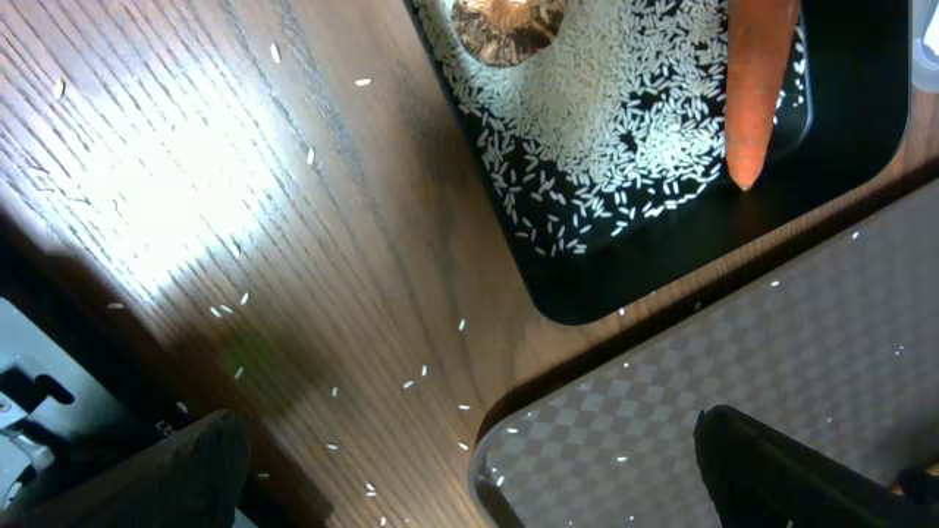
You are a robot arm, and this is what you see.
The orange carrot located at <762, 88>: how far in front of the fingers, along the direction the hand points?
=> about 0.149m
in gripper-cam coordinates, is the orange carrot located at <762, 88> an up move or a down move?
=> up
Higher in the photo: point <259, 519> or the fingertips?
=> the fingertips
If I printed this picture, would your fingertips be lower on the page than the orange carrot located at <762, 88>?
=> yes
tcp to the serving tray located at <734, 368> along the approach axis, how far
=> about 0.165m
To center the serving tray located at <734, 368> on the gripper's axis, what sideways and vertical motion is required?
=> 0.161m to the right and 0.114m down
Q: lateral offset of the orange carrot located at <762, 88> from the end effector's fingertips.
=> 0.126m to the right
